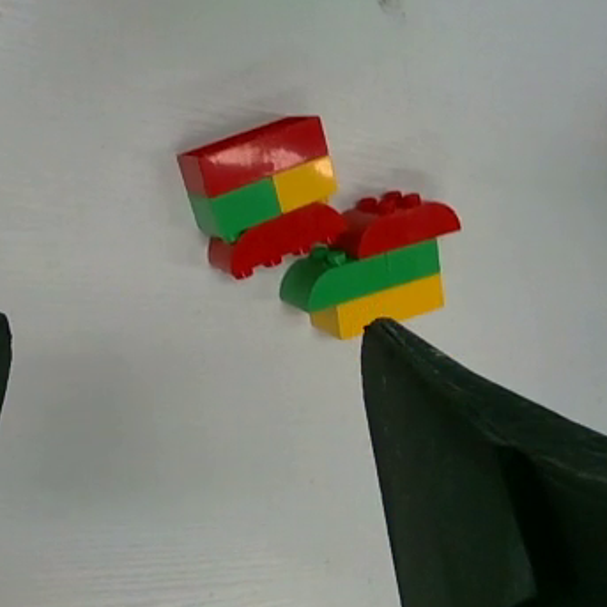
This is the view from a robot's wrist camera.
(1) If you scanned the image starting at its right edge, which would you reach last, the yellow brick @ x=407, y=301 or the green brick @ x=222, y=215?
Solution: the green brick
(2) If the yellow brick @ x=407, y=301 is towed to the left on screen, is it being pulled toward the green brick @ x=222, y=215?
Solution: yes
